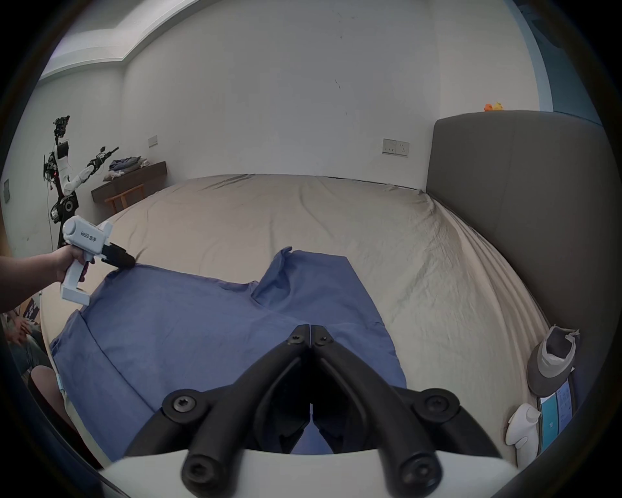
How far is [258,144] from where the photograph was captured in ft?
3.706

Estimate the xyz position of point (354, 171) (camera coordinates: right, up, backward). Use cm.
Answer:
(28.8, 51.8, -112.5)

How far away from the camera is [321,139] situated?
1.054 metres

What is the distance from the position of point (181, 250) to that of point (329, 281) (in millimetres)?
391

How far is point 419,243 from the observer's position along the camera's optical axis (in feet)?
1.493

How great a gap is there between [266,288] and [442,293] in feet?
1.086

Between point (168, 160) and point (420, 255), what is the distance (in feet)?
6.700

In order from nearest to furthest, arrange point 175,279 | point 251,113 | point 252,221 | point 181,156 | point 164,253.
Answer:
point 175,279 < point 164,253 < point 252,221 < point 251,113 < point 181,156

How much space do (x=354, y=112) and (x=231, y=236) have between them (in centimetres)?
105.1

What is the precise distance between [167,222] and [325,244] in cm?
62.0

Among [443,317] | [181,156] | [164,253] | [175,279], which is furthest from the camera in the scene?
[181,156]

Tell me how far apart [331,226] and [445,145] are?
2.810 feet

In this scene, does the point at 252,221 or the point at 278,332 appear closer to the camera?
the point at 278,332

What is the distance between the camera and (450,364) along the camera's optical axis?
0.174 meters

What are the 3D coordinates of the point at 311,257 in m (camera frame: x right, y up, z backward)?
(0.001, -0.017, -0.373)

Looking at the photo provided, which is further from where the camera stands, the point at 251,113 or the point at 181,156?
the point at 181,156

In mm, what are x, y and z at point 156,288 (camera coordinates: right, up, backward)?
(-324, -81, -292)

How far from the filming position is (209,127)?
108.2 cm

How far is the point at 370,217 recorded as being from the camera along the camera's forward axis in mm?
590

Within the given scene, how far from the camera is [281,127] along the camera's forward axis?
1047mm

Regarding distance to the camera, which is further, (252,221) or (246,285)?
(252,221)

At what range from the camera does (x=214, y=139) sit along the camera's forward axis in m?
1.138

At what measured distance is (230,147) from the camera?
3.804 feet
